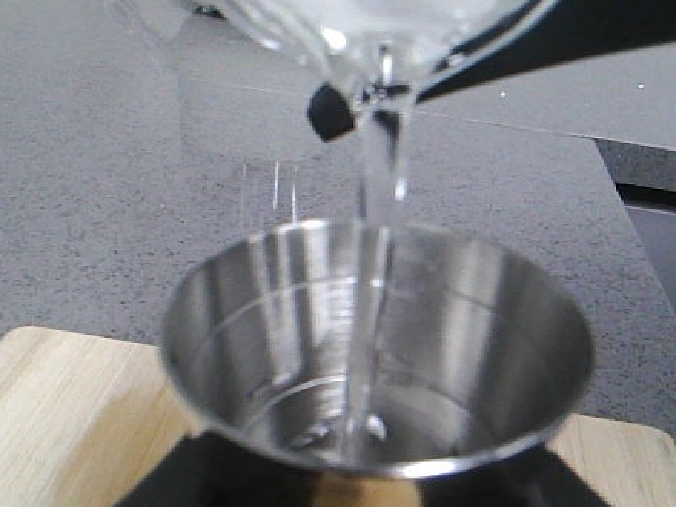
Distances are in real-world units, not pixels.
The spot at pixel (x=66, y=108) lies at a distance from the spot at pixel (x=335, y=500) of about 568 millimetres.
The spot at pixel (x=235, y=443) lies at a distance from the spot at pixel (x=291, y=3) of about 51 millimetres.
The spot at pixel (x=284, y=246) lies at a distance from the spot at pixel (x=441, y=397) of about 33 millimetres.
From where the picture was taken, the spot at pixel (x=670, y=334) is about 414 millimetres away.
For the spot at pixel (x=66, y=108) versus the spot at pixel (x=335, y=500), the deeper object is the spot at pixel (x=66, y=108).
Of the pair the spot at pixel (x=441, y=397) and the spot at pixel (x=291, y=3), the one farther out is the spot at pixel (x=441, y=397).
